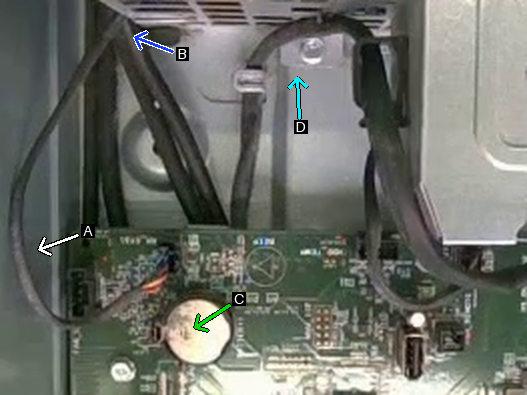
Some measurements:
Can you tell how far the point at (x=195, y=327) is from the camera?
About 246 mm.
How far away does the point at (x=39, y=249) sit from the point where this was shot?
About 231 mm.
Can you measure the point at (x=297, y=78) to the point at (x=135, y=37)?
About 53 mm.
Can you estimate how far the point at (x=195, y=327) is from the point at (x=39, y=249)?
About 52 mm.
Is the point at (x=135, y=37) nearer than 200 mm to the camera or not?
Nope.
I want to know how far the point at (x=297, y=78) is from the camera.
About 257 mm.
